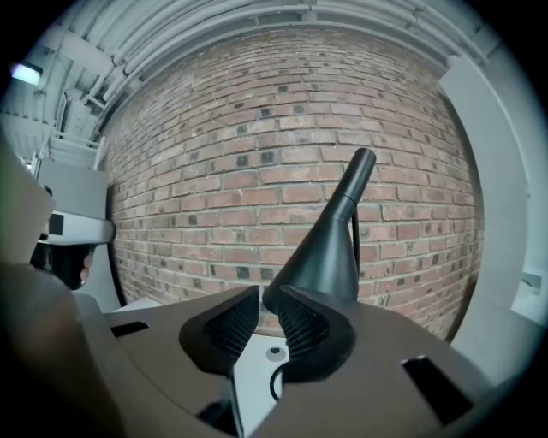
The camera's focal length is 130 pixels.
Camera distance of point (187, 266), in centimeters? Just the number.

41.1

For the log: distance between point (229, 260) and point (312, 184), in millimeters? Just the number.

343

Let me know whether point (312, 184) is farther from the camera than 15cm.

Yes

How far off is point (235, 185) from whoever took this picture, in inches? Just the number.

15.0

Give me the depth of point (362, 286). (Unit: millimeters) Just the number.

329

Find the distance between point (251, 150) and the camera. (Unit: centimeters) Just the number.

37.4

